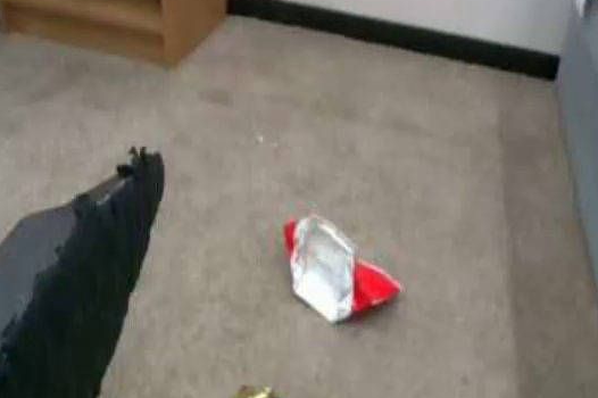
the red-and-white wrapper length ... 139 mm.
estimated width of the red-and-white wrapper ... 86 mm.
